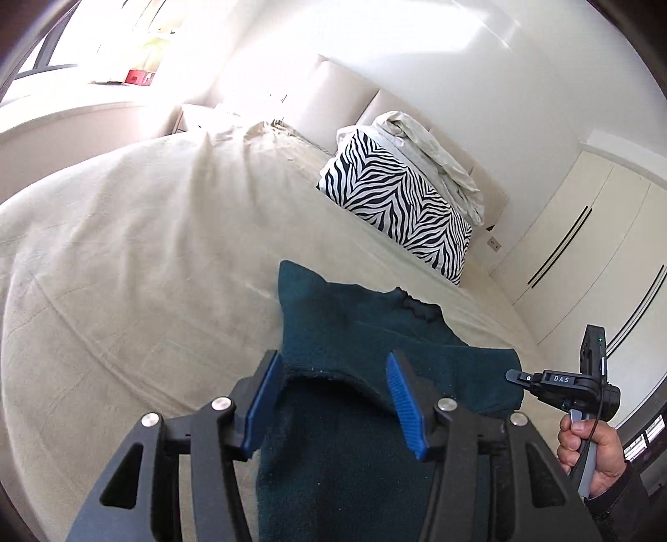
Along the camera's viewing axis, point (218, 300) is 207 millimetres out.
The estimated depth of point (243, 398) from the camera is 78 millimetres.
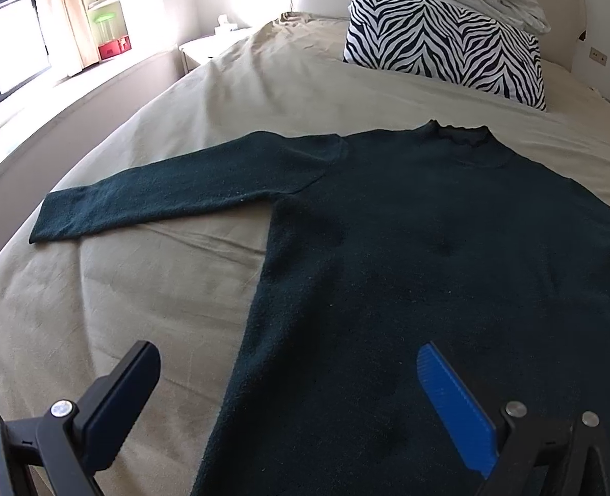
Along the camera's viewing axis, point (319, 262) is 260 millimetres out.
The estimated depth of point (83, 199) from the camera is 327 millimetres.
